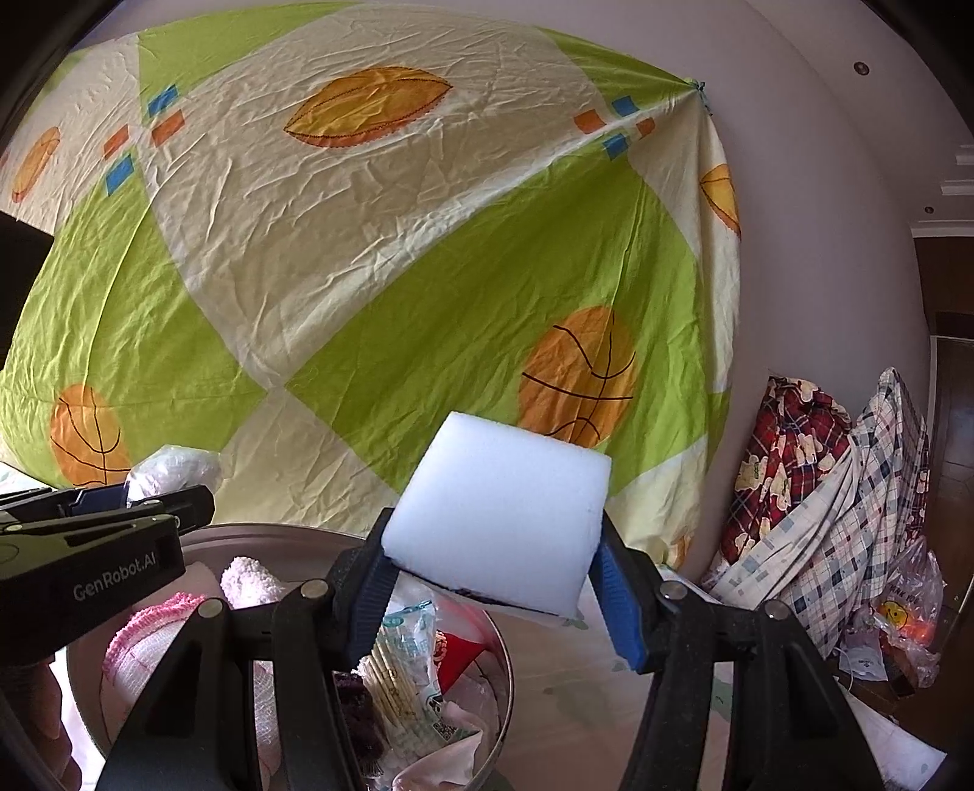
- Give me the width of the white foam sponge block, please.
- 57 millimetres
- In terms of depth, which comes first from the camera: the white foam sponge block or the red-orange patterned cloth?
- the white foam sponge block
